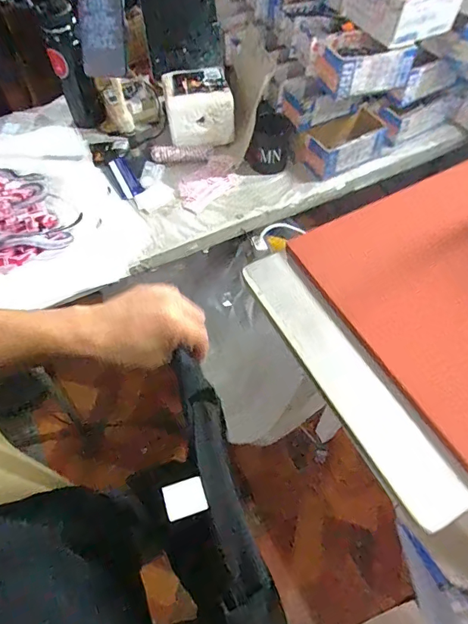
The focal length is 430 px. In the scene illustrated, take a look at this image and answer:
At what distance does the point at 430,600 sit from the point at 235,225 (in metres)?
1.07

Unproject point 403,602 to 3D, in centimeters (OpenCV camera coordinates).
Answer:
(43.7, 74.9, 115.4)

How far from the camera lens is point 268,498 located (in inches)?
51.67

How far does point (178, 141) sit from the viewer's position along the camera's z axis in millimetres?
960

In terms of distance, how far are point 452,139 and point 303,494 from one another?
40.63 inches

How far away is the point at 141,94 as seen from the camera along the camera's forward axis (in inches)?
41.34

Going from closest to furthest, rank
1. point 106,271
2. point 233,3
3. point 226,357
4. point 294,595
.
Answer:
point 106,271 < point 226,357 < point 233,3 < point 294,595

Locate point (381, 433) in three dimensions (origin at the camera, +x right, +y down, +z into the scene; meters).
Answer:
(0.182, 0.150, 0.546)

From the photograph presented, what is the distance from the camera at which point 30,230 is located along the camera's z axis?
855mm

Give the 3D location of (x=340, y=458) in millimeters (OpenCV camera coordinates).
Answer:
(315, 434, 1310)

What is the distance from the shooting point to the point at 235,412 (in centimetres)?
89.3

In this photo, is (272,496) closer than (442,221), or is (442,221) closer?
(442,221)

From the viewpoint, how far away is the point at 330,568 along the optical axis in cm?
123.4

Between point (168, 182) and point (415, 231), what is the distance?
518 mm

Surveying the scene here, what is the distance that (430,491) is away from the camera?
19.35 inches

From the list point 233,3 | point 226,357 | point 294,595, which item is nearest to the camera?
point 226,357

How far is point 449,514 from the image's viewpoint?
0.47 meters

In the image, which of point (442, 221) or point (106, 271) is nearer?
point (442, 221)

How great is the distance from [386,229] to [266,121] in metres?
0.38

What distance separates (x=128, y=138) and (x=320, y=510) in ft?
3.76

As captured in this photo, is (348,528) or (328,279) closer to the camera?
(328,279)

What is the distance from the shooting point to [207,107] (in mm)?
920

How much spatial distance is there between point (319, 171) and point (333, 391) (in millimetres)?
561
